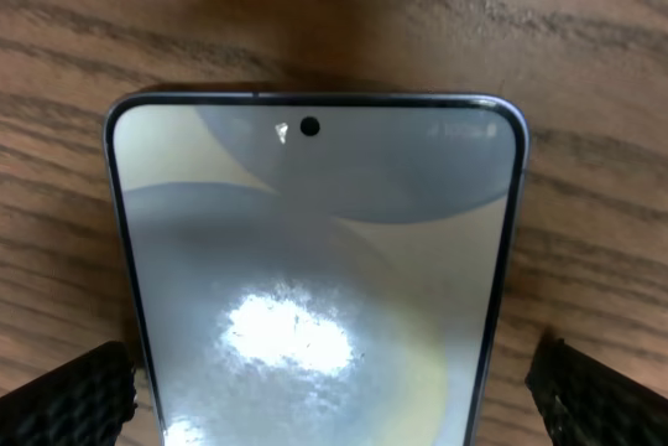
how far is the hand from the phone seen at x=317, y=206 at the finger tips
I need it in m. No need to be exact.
The gap is 0.04 m.

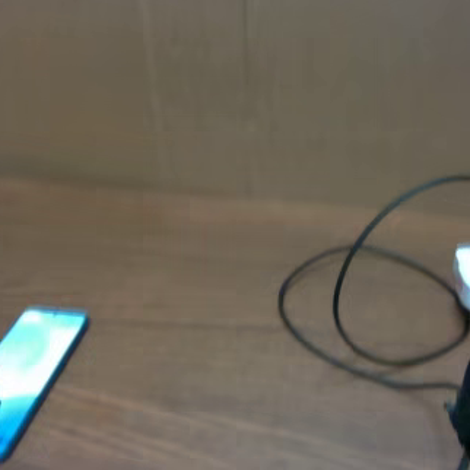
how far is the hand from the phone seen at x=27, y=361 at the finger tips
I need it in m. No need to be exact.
The gap is 0.41 m.

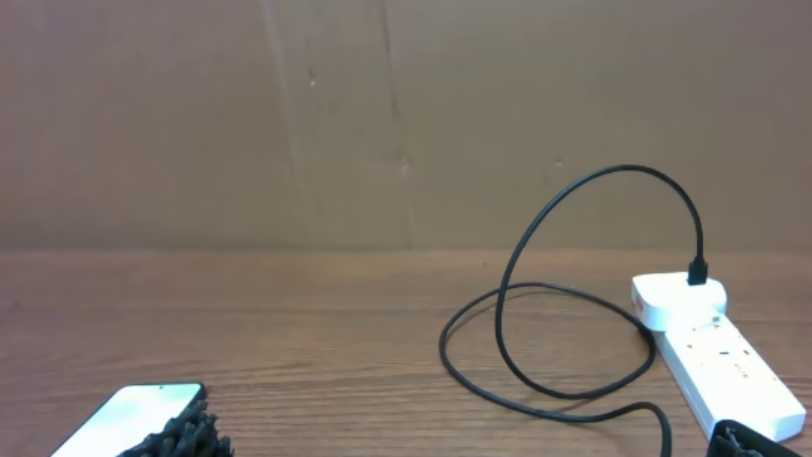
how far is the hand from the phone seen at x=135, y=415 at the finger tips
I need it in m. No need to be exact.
The gap is 0.39 m.

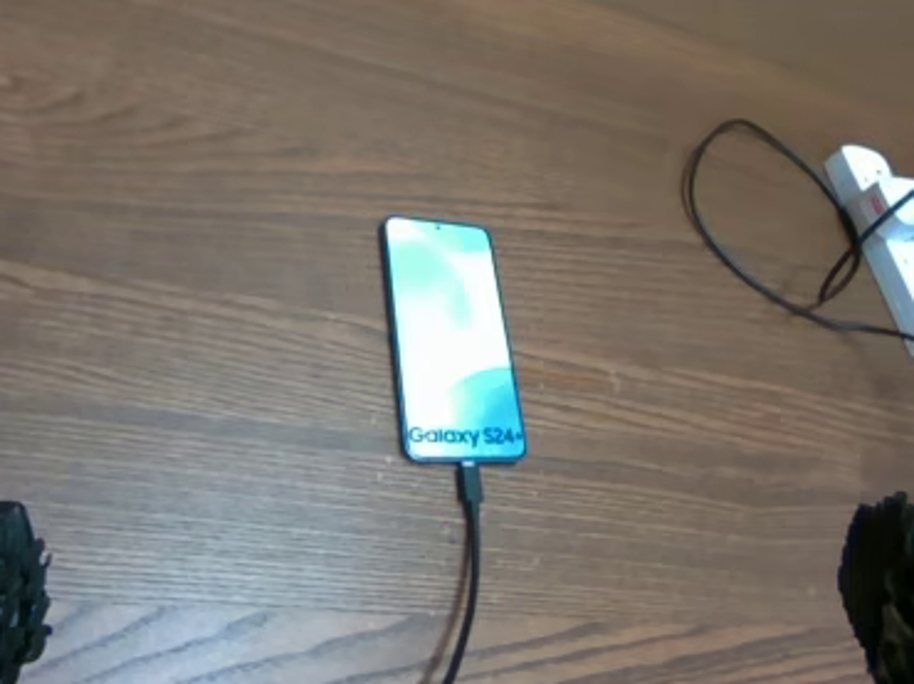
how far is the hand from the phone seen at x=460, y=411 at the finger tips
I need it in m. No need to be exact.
The gap is 0.37 m.

